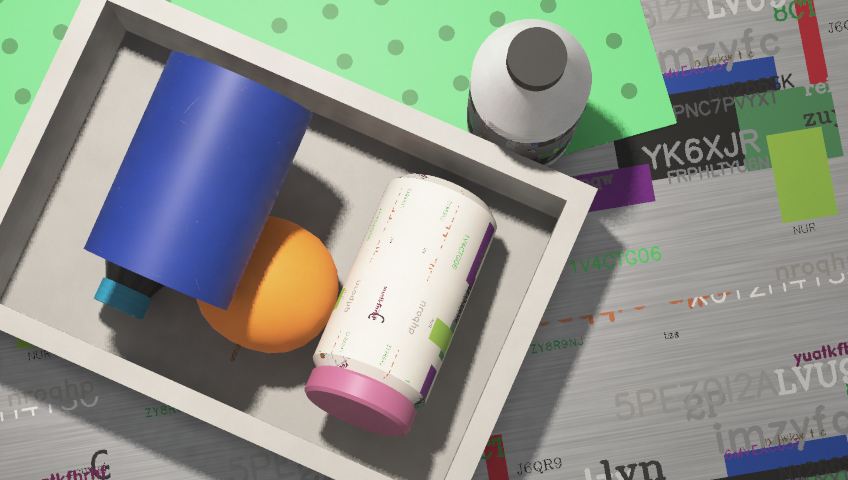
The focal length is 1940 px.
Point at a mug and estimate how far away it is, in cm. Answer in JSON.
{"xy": [199, 179], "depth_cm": 97.1}
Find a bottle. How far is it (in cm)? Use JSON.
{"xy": [529, 89], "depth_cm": 97.4}
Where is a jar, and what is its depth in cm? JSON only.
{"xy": [401, 304], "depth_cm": 103.7}
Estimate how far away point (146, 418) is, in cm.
111.3
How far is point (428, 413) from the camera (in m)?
1.108
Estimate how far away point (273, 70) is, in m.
1.060
